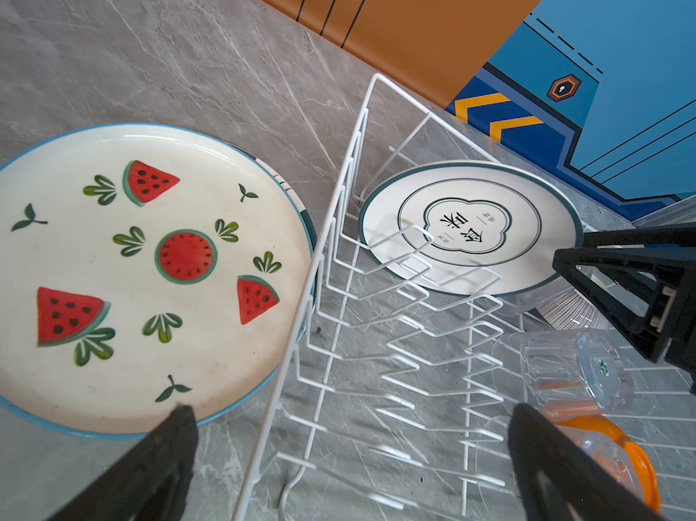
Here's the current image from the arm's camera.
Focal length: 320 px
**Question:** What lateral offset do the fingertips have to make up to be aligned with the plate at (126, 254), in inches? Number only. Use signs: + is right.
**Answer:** -5.9

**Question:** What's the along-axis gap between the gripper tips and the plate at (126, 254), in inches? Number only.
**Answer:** 5.0

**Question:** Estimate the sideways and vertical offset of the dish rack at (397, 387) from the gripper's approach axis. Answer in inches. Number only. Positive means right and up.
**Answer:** (+1.7, -6.6)

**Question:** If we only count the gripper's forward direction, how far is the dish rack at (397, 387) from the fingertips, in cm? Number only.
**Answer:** 15.2

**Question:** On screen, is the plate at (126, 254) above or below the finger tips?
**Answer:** above

